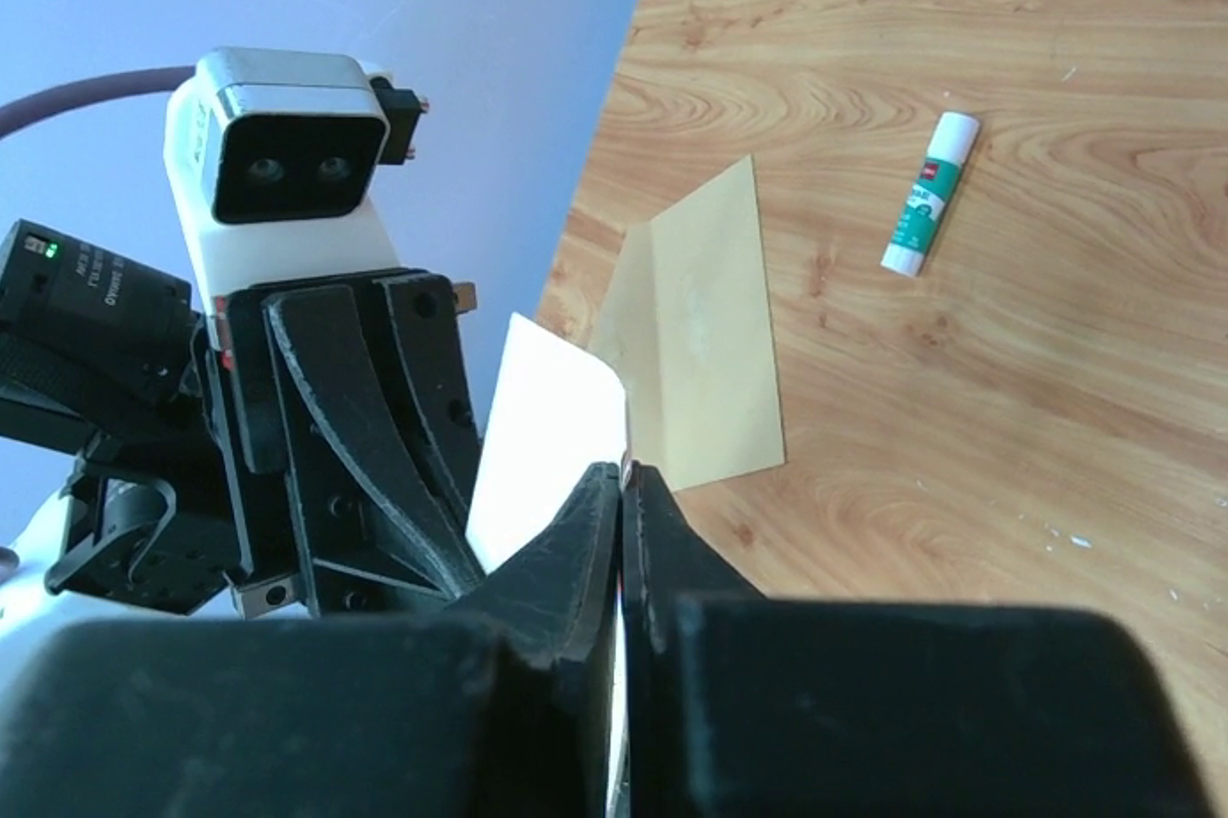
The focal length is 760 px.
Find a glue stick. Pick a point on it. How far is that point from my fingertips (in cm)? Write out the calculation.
Where the fingertips would meet: at (590, 480), depth ≈ 14.9 cm
Glue stick: at (955, 133), depth ≈ 38.7 cm
Ahead = object depth - fingertip depth = 38.7 - 14.9 = 23.8 cm
Right of the fingertips ≈ 17.7 cm
Down from the fingertips ≈ -14.8 cm
Distance = √(ahead² + right² + down²) = √(23.8² + 17.7² + (-14.8)²) = 33.1 cm
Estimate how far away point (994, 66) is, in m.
0.39
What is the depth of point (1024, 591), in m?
0.34
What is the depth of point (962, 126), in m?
0.39
